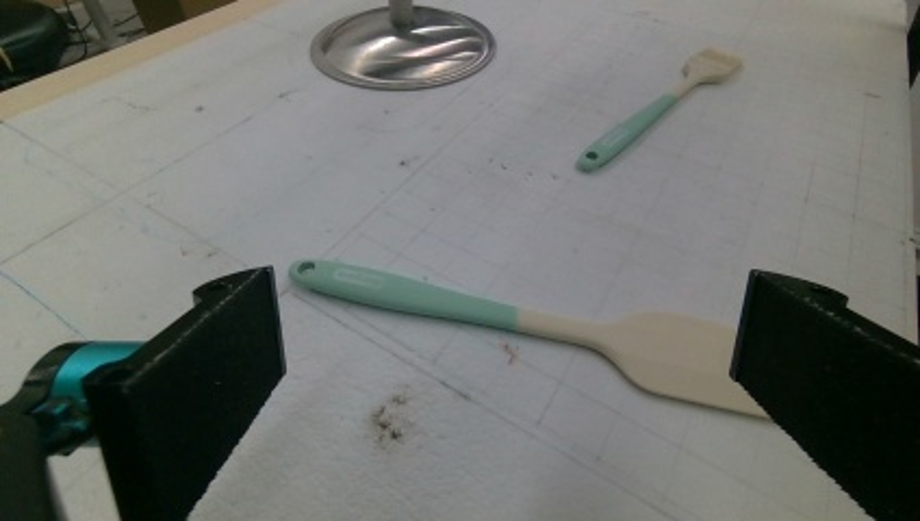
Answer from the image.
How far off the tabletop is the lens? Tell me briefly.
It's 17.1 centimetres up.
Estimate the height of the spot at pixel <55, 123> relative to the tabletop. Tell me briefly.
It's 0.0 centimetres up.
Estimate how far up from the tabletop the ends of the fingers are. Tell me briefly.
The drop is 8.1 centimetres.
